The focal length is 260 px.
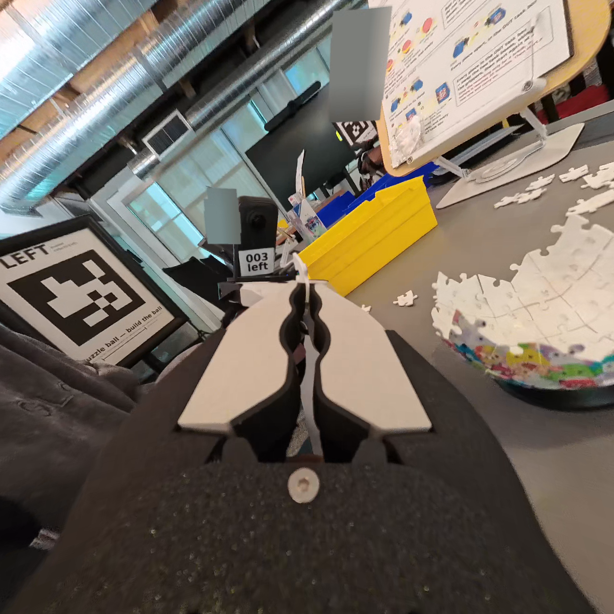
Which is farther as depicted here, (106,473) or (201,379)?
(201,379)

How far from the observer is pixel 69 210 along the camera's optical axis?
3648 mm

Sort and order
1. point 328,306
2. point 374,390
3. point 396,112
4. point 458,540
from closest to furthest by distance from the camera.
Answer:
point 458,540 < point 374,390 < point 328,306 < point 396,112

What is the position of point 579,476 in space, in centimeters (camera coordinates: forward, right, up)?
(13.9, 14.7, -9.1)

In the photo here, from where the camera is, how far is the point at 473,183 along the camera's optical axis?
1.894 ft

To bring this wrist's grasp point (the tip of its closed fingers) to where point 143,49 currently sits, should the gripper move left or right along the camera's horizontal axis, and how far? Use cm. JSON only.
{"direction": "left", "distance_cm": 157.3}

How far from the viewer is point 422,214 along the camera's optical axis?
510 millimetres

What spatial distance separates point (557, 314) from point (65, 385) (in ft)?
1.483

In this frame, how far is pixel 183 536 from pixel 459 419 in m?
0.064

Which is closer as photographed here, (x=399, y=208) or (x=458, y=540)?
(x=458, y=540)

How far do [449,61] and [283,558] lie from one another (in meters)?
0.672

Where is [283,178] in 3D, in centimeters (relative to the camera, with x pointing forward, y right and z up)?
(364.9, -32.8, 181.9)

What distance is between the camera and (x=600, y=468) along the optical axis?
137mm

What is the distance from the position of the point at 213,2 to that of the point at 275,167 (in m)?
1.558

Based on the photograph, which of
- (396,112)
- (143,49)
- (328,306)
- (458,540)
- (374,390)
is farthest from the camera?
(143,49)

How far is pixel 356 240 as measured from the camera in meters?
0.498

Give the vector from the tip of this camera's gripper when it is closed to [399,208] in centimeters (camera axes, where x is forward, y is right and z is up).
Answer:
(35.1, 17.9, 17.8)

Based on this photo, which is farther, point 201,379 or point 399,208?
point 399,208

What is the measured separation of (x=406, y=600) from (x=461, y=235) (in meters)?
0.491

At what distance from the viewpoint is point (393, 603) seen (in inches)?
1.45

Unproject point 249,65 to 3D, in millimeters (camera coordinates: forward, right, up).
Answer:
(3770, -845, 3536)

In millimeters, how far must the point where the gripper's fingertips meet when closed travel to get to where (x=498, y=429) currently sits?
169

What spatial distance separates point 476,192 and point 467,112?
0.147m

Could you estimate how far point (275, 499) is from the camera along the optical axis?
0.155 ft

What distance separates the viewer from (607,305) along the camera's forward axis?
17.9 cm

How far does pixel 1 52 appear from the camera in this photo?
178.3 cm

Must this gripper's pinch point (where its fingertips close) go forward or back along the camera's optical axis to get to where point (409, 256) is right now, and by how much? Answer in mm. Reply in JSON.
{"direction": "forward", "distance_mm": 351}
